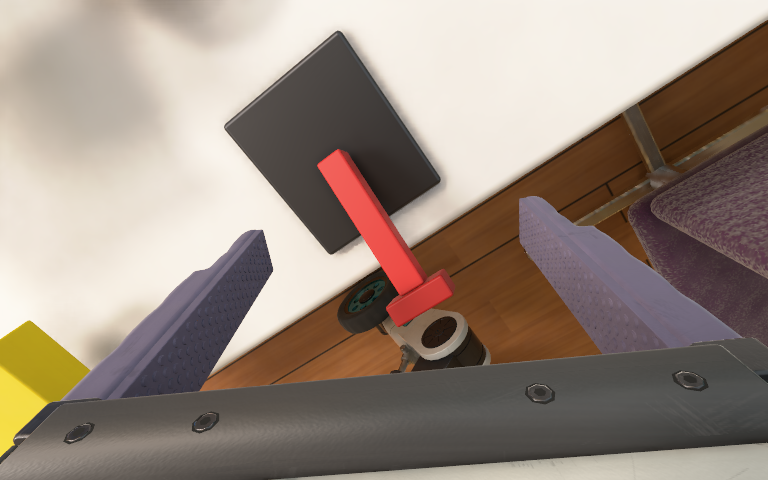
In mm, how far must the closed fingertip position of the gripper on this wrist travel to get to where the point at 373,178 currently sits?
138

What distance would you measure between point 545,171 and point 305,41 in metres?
0.936

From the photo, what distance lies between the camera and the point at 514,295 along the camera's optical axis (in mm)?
1246

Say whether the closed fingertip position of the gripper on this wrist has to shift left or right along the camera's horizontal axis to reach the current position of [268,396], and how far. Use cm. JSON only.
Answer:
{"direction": "left", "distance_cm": 2.5}

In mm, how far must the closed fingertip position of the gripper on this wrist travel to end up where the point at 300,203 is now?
160

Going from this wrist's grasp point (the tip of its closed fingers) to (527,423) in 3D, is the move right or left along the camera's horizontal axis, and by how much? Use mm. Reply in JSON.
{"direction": "right", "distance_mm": 19}

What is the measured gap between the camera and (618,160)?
3.554 ft

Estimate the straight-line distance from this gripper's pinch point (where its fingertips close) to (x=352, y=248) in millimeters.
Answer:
165

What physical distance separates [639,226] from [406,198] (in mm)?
510

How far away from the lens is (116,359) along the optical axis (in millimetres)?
114

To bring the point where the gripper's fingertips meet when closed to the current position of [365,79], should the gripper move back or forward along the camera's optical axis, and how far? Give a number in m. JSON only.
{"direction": "forward", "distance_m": 0.099}

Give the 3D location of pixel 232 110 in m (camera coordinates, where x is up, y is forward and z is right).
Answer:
(0.104, 0.326, -0.121)

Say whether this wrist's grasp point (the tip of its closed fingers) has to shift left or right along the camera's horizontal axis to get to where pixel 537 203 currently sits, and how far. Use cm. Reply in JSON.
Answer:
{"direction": "right", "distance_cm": 6.6}

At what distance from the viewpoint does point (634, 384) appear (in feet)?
0.221

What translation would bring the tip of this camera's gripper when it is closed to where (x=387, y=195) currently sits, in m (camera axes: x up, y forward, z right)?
(0.035, 0.133, -0.001)

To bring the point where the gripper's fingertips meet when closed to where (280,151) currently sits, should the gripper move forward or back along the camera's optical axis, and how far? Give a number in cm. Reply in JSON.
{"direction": "forward", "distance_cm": 12.2}

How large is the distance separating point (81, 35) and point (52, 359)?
267 millimetres

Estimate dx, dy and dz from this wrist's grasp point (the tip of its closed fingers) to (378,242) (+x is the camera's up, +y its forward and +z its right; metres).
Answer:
(-0.004, 0.097, -0.008)

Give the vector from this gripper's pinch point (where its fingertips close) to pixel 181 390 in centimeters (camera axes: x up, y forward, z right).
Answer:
(-4.8, -8.4, -6.6)

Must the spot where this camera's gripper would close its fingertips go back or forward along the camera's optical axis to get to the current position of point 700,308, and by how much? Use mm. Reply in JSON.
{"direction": "back", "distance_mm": 108}
